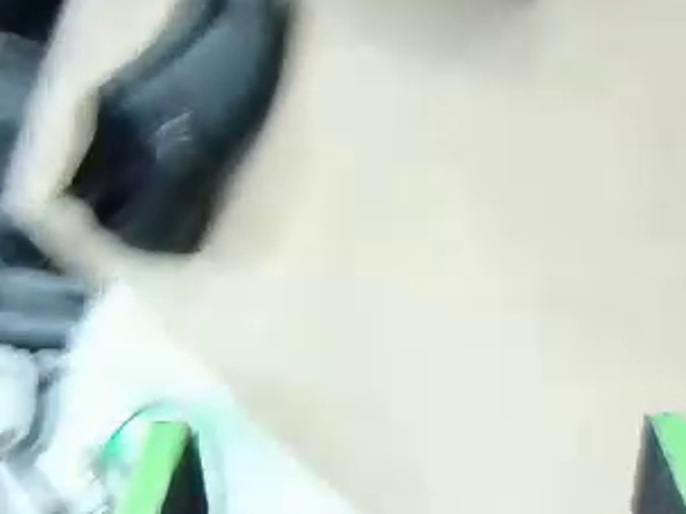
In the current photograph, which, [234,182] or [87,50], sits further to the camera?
[87,50]

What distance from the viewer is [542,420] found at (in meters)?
0.457

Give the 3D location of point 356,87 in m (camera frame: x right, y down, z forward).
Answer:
(0.010, -0.127, 0.606)

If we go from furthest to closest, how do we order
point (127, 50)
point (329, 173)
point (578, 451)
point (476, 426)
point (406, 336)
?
point (127, 50)
point (329, 173)
point (406, 336)
point (476, 426)
point (578, 451)

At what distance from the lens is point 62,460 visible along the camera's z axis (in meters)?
0.943

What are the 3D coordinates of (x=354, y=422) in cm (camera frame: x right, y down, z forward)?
(0.7, 11.4, 56.1)

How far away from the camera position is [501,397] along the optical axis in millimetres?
479

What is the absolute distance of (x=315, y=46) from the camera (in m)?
0.647

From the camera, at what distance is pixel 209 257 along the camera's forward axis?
2.326ft

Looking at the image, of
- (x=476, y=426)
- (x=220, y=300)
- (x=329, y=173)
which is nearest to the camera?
(x=476, y=426)

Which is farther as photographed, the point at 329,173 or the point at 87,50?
the point at 87,50

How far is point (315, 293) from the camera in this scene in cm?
60.7

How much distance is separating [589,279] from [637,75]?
0.396 feet

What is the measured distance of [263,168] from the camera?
2.205 ft

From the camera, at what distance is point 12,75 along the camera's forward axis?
5.920ft

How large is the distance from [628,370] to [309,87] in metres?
0.348

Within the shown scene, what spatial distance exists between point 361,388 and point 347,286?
74 millimetres

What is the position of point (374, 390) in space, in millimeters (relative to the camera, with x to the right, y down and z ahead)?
(21, 91, 552)

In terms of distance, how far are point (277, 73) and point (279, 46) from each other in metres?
0.023

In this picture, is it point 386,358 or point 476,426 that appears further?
point 386,358

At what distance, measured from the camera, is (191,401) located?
36.79 inches

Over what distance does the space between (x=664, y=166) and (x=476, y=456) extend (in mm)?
205

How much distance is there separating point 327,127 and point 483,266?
0.188 meters
